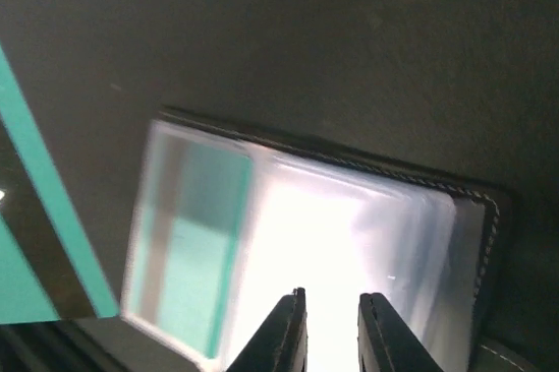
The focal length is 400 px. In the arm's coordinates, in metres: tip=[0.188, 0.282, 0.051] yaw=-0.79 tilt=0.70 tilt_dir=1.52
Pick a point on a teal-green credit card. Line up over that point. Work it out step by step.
Teal-green credit card: at (52, 279)
Going straight down, the gripper lands at: (381, 288)
Error right in the image ≈ -0.075 m
Error up in the image ≈ 0.005 m
Image right, in the arm's axes = (cos(yaw), sin(yaw)) = (cos(-0.79), sin(-0.79)) = (0.704, -0.710)
Image up, in the arm's axes = (-sin(yaw), cos(yaw)) = (0.710, 0.704)
Move = error right × image right + error up × image up = -0.075 × (0.704, -0.710) + 0.005 × (0.710, 0.704) = (-0.049, 0.057) m
Target = tip + move = (0.188, 0.282) + (-0.049, 0.057) = (0.139, 0.339) m
Distance to move = √((-0.049)² + 0.057²) = 0.075 m
Lined up before moving (within 0.02 m)? 0.075 ≥ 0.02, so no
